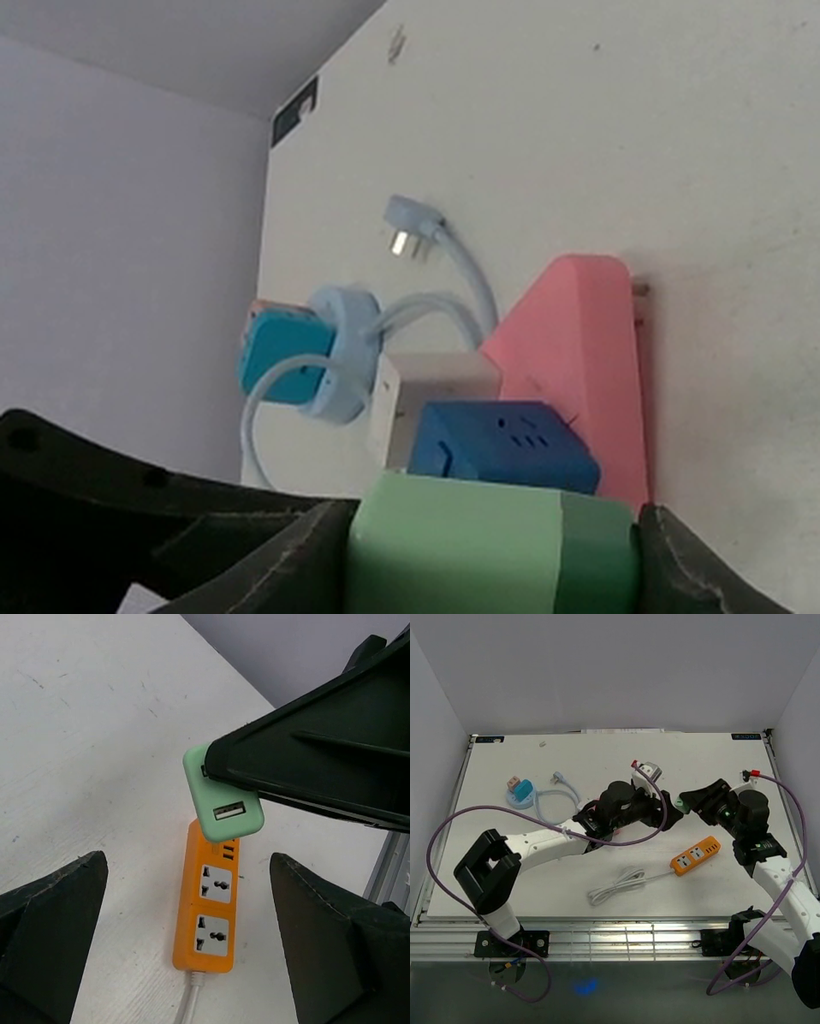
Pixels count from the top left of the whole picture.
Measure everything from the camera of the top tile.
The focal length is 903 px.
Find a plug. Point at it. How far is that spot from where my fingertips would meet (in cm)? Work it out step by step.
Where the fingertips would meet: pixel (495, 528), depth ~ 14.9 cm
Plug: pixel (410, 219), depth ~ 58.0 cm
Forward = object depth - fingertip depth = 58.0 - 14.9 = 43.1 cm
Right of the fingertips ~ -7.3 cm
Down from the fingertips ~ -15.0 cm
Total distance = sqrt(forward**2 + right**2 + down**2) = sqrt(43.1**2 + (-7.3)**2 + (-15.0)**2) = 46.2 cm
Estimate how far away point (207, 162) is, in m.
0.91
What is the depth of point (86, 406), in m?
0.82
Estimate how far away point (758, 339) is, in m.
0.37
